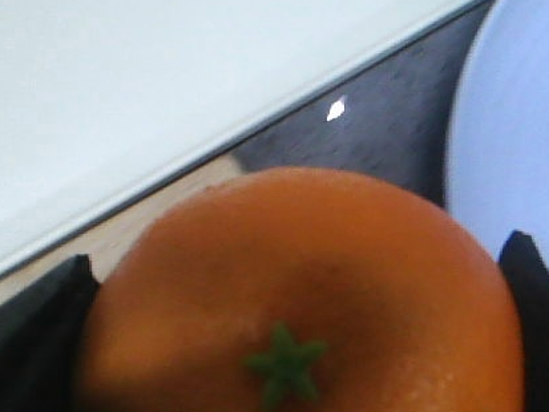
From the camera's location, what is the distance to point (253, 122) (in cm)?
20.7

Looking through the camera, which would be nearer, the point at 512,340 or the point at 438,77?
the point at 512,340

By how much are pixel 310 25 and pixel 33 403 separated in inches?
6.56

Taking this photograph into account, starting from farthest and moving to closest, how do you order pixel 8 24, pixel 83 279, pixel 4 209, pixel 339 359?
pixel 8 24 → pixel 4 209 → pixel 83 279 → pixel 339 359

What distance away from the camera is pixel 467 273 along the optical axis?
0.094 meters

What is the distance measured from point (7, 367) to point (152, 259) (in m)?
0.023

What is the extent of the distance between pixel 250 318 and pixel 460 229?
0.038 m

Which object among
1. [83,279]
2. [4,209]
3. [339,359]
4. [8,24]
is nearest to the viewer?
[339,359]

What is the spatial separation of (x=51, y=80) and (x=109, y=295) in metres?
0.144

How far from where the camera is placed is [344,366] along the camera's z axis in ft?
0.271

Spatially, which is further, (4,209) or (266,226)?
(4,209)

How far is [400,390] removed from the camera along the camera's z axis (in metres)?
0.081

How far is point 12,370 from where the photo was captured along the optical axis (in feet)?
0.284

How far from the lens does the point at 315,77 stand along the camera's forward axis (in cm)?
21.3

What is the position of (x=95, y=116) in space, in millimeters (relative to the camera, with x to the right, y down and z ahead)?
(-59, -30, 218)

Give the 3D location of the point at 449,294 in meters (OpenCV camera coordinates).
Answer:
(0.024, 0.012, 0.090)

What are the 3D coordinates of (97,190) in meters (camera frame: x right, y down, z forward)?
(-0.055, -0.005, 0.206)

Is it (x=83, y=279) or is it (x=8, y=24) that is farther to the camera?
(x=8, y=24)

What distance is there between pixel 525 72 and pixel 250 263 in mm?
150

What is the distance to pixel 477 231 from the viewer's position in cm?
17.8

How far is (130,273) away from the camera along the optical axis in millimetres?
100

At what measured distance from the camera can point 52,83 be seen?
22.3 centimetres

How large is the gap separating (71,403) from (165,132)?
127 mm
